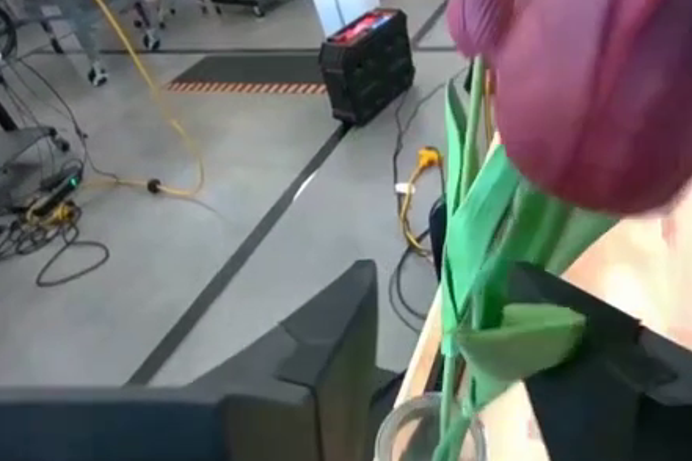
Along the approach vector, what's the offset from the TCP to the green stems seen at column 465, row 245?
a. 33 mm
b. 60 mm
b.
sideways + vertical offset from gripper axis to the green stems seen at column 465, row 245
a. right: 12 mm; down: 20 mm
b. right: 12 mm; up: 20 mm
a.
